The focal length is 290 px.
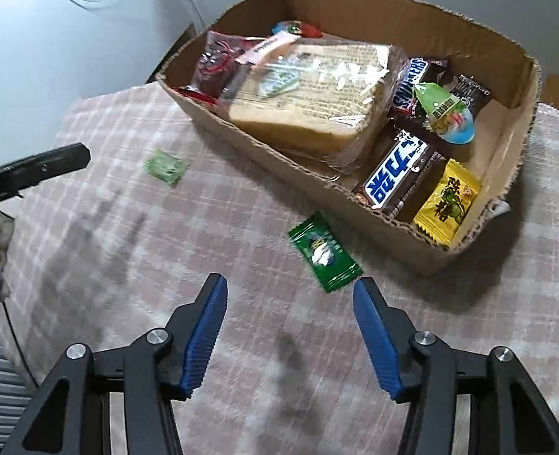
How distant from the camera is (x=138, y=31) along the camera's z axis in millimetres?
497

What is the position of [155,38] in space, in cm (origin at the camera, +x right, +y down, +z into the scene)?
(-31.6, -46.3, 55.1)

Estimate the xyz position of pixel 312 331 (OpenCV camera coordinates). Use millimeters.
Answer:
(19, 62, 162)

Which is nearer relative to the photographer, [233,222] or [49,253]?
[233,222]

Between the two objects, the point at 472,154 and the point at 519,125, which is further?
the point at 472,154

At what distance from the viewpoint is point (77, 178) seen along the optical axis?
30.1 cm

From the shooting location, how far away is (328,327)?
160mm

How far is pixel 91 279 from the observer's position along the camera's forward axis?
23.1 cm

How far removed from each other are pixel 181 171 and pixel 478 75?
26.2cm

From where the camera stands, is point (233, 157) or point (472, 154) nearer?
point (472, 154)

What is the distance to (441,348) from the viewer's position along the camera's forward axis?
69 millimetres

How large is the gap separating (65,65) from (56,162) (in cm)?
42.1

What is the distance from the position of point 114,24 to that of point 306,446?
29.38 inches

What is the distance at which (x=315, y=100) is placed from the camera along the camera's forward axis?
160mm

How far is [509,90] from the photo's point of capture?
0.474ft

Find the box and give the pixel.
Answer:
[513,147]

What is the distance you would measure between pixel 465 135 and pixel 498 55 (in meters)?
0.08

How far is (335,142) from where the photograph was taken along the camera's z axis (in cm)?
15.3
